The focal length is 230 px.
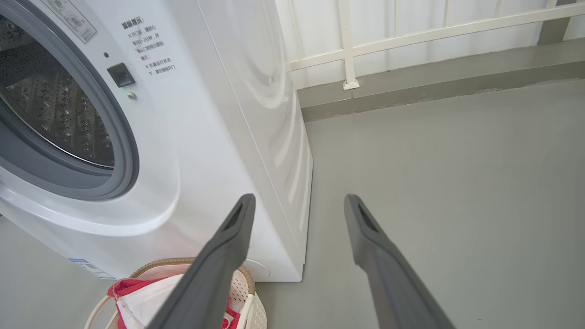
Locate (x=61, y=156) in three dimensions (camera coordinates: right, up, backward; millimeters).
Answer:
(-464, 48, -438)

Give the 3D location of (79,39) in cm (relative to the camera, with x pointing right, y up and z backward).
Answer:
(-21.6, 14.4, -22.0)

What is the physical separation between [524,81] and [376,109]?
0.588 m

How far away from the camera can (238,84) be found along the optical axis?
0.284 m

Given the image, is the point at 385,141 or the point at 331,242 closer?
the point at 331,242

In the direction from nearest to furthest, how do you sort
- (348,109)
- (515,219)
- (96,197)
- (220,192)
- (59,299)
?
(220,192) < (96,197) < (515,219) < (59,299) < (348,109)

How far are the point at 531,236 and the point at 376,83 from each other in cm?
86.6

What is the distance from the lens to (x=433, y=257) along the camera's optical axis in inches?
18.78

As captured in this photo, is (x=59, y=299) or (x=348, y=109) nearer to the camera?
(x=59, y=299)

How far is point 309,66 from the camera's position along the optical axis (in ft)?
3.684

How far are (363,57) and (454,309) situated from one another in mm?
1117

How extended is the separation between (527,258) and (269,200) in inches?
20.40

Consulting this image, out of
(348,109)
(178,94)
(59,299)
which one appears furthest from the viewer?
(348,109)

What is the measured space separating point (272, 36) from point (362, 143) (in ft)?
1.749

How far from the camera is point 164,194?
1.177 ft

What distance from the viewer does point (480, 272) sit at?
1.409 feet

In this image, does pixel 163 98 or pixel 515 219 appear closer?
pixel 163 98

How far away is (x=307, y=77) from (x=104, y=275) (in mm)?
1156

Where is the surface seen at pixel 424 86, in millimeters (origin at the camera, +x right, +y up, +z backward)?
(572, 406, -960)

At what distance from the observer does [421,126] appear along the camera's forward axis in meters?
0.861

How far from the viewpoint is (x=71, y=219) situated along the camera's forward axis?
17.37 inches

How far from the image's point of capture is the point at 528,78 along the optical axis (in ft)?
2.840

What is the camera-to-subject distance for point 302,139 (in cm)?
66.5
